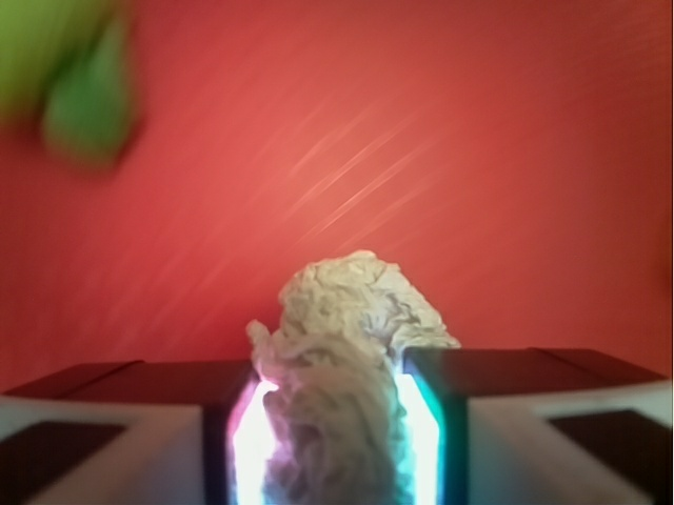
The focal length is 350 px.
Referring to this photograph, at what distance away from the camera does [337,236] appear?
0.10 meters

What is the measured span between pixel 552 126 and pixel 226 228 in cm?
11.4

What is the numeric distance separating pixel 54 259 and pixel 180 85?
63mm

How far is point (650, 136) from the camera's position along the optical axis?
4.72 inches

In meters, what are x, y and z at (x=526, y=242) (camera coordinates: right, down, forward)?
(0.068, -0.005, 0.112)

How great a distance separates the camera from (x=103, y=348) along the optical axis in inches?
3.81

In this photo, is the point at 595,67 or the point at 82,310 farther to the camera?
the point at 595,67

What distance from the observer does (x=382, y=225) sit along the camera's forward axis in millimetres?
107

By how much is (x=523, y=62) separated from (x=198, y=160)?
0.11m

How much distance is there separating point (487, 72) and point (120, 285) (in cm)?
13.4

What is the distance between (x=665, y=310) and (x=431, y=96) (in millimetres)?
119

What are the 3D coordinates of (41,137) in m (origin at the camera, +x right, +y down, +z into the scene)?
(-0.083, -0.036, 0.097)

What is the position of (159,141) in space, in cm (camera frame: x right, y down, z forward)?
(-4.7, -3.4, 10.0)

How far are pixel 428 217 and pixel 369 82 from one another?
0.05m

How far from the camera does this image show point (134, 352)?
0.320ft

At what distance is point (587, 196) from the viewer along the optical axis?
11.5 centimetres

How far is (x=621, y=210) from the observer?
117 millimetres

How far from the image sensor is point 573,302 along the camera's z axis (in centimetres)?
11.3

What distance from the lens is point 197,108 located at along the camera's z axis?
0.10 metres
